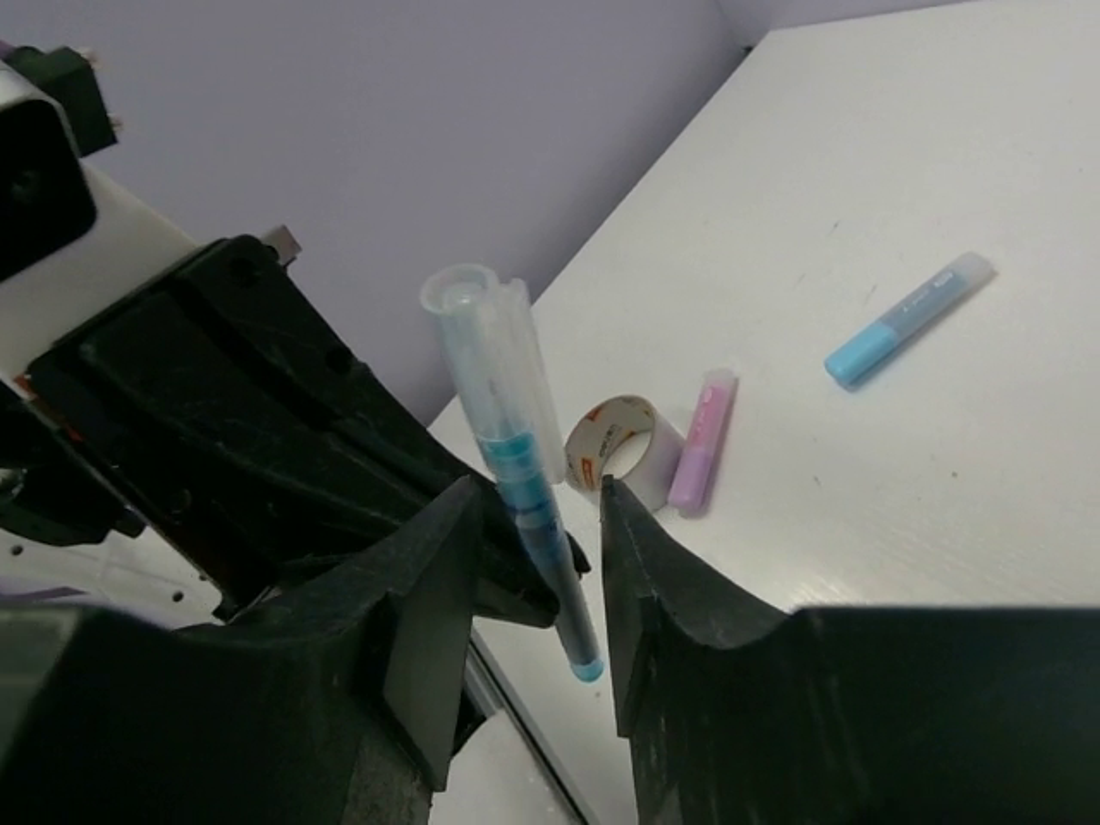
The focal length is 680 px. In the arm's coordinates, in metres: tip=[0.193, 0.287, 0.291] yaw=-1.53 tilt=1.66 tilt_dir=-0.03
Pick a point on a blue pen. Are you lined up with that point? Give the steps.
Blue pen: at (968, 274)
Spot straight below the gripper: (922, 803)
Offset right in the picture ≈ 0.138 m
Offset up in the picture ≈ 0.276 m
Picture right, in the arm's axes = (cos(yaw), sin(yaw)) = (cos(-1.53), sin(-1.53)) = (0.041, -0.999)
Picture up, in the arm's axes = (-sin(yaw), cos(yaw)) = (0.999, 0.041)
Move = offset right × picture right + offset up × picture up = 0.138 × (0.041, -0.999) + 0.276 × (0.999, 0.041) = (0.281, -0.127) m
Target = tip + move = (0.193, 0.287) + (0.281, -0.127) = (0.474, 0.160) m
Length of the move = √(0.281² + (-0.127)²) = 0.308 m
Lined up (within 0.02 m)? 0.308 ≥ 0.02, so no
